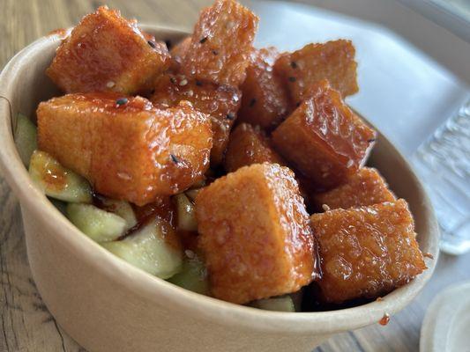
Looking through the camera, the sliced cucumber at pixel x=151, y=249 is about 0.201 meters away.
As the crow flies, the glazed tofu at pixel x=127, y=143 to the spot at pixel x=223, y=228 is 0.035 meters.
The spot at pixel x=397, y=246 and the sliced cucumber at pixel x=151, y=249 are 0.074 meters apart.
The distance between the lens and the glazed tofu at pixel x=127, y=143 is 0.194 meters.
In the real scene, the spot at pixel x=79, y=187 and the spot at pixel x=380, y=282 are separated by 0.093 meters, point to point.
